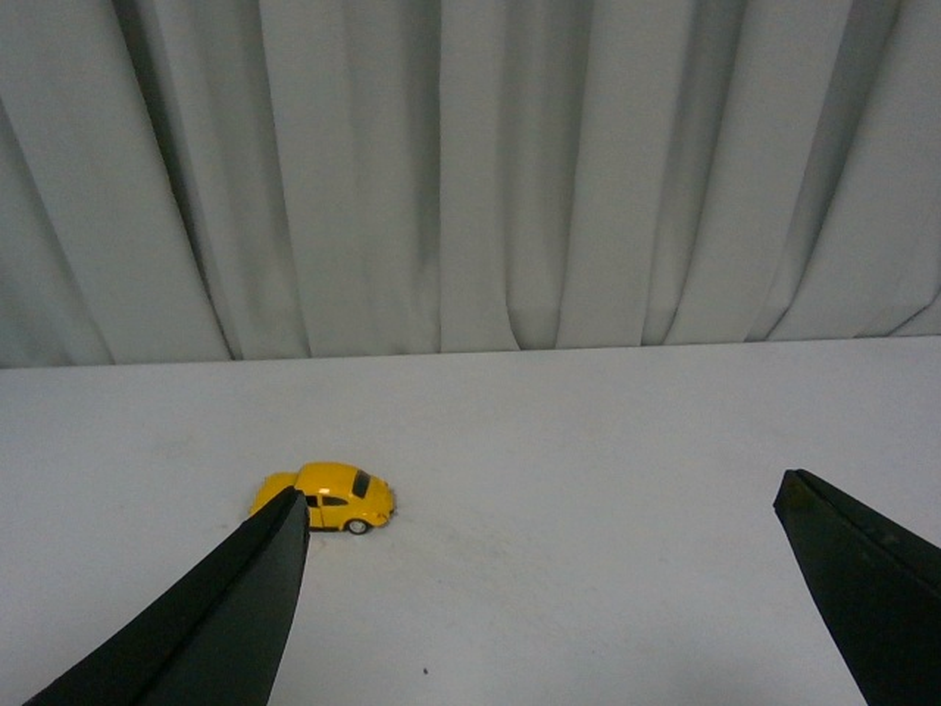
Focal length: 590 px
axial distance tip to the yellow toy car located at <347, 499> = 214 mm.
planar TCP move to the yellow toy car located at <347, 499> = Left 91 mm; down 205 mm.
